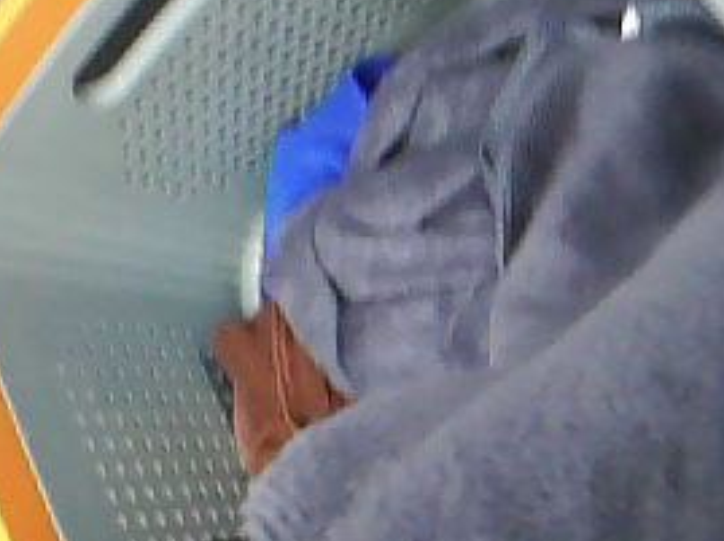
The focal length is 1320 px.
- camera to the grey perforated basket seen at <219, 76> distance pls
Reply in plain English.
- The depth is 53.5 cm.
- I want to know how far point <25, 388> is from the camera. Reply in plain English.
- Point <25, 388> sits about 48.1 cm away.
- Estimate depth: point <122, 92>. Reply in plain English.
- I'd say 51.5 cm.
- Is point <165, 292> nearer to the camera than point <418, 240>, or the other way round? Reply in plain English.
- Point <418, 240> sits closer.
- Can you tell if point <208, 111> is more than 34 cm away from the camera? Yes or no?
- yes
- Where along the depth axis is point <232, 461>, counting from the camera? Reply in plain English.
- 53.0 cm from the camera.
